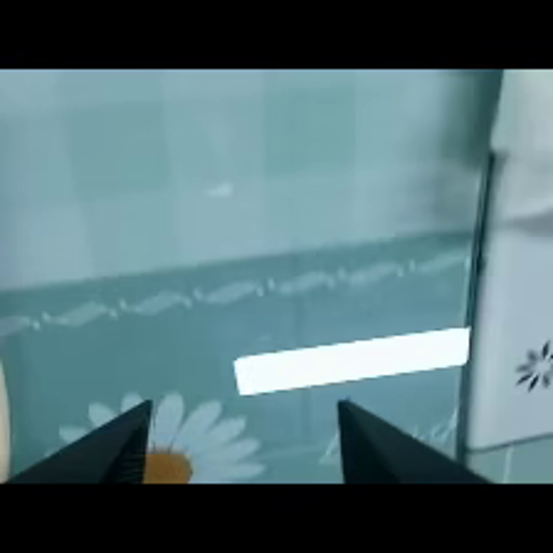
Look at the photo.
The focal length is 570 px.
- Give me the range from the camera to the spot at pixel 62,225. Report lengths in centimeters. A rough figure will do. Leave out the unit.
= 28
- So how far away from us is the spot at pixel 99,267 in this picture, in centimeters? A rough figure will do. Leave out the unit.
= 29
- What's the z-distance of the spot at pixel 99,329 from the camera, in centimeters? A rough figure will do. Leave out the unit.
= 31
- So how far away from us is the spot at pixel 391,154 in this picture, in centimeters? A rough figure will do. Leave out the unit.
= 29
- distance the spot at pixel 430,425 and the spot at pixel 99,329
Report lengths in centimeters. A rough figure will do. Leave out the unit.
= 24
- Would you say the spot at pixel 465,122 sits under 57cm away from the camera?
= Yes.
